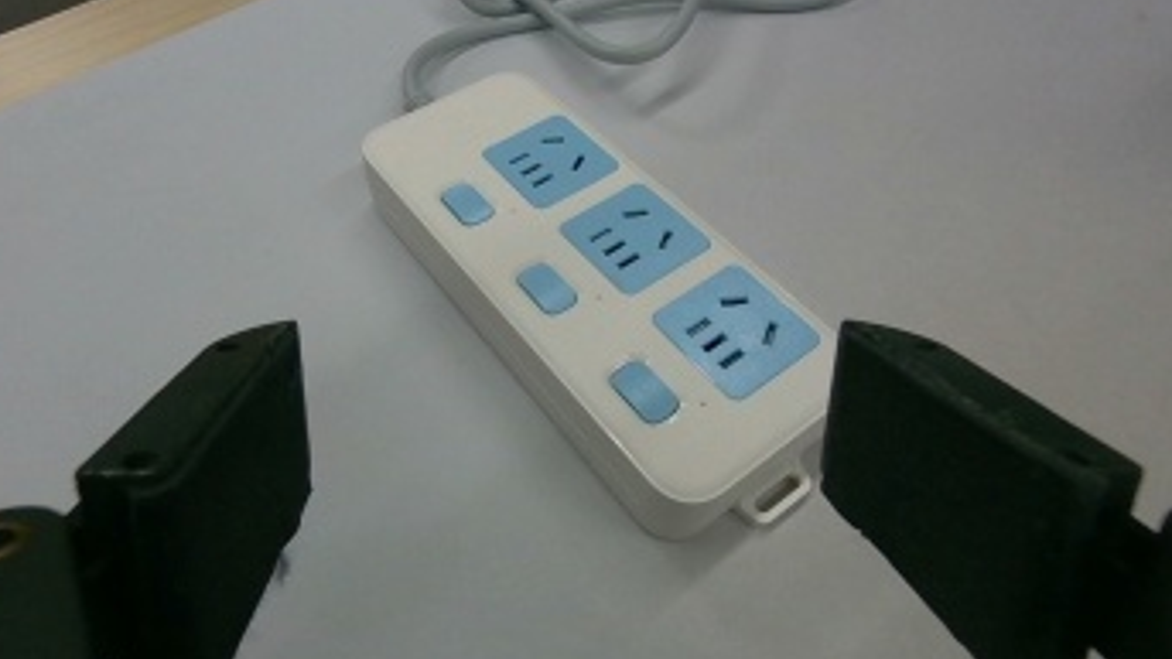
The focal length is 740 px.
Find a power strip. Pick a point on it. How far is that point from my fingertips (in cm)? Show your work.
Where the fingertips would meet: at (576, 356), depth ≈ 11.2 cm
Power strip: at (606, 271), depth ≈ 21.6 cm
Ahead = object depth - fingertip depth = 21.6 - 11.2 = 10.4 cm
Right of the fingertips ≈ 1.9 cm
Down from the fingertips ≈ -1.9 cm
Total distance = √(ahead² + right² + down²) = √(10.4² + 1.9² + (-1.9)²) = 10.7 cm
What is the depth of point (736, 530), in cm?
20.0
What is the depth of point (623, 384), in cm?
19.4
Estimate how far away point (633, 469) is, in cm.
18.4
